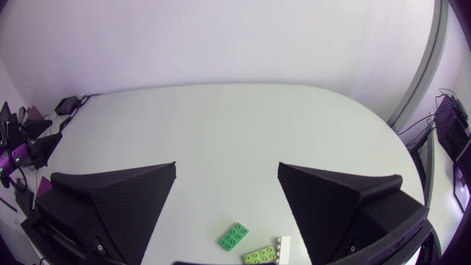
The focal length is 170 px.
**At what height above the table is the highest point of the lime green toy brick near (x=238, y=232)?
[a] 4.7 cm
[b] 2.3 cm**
b

